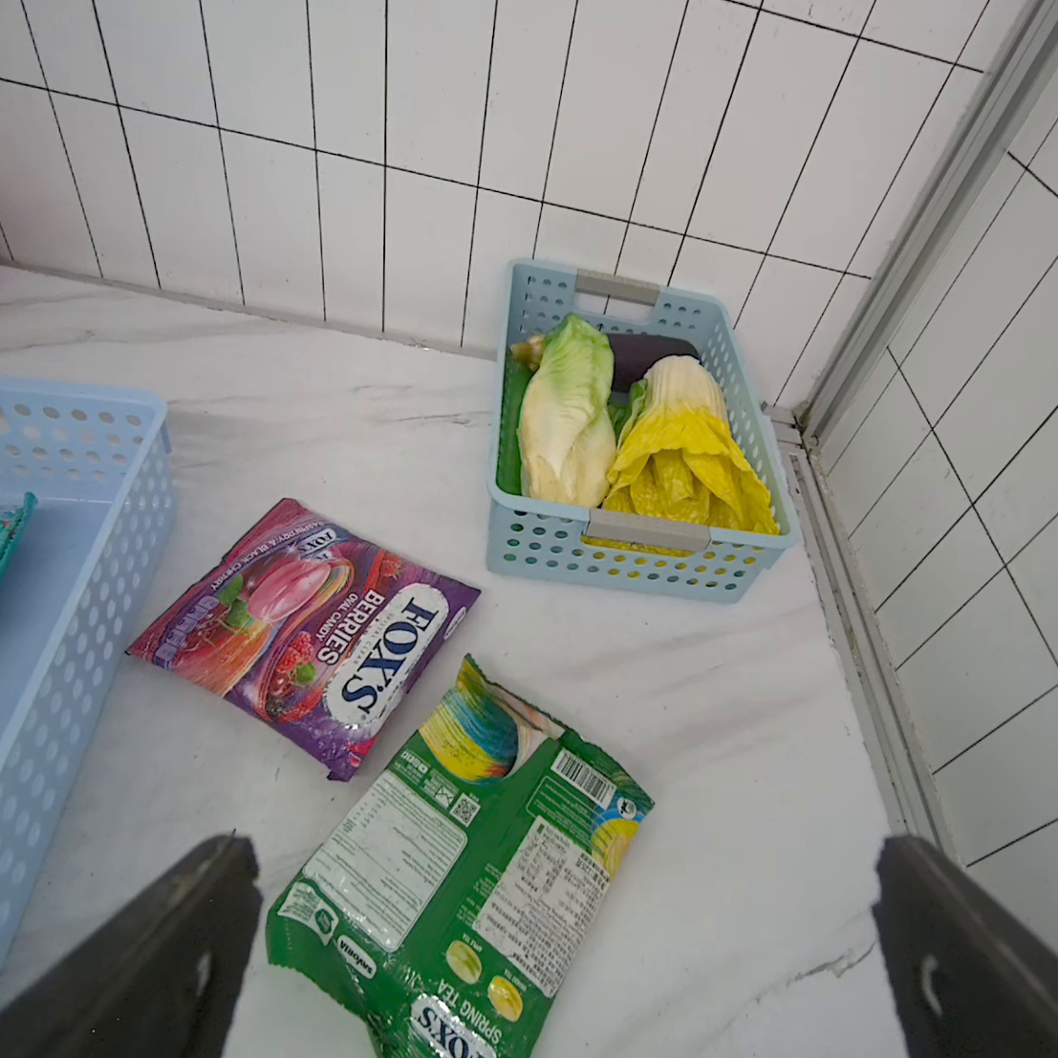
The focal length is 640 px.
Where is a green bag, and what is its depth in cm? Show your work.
Location: (469, 884)
Opposite edges: (356, 806), (569, 970)
Apparent size = √((569 - 356)² + (970 - 806)²) = 269 px
True size ≈ 12.7 cm
Distance from the camera = focal length × true size / apparent size = 640 × 12.7 / 269 = 30.2 cm
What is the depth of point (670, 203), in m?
0.55
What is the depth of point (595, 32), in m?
0.47
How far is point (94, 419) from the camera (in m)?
0.39
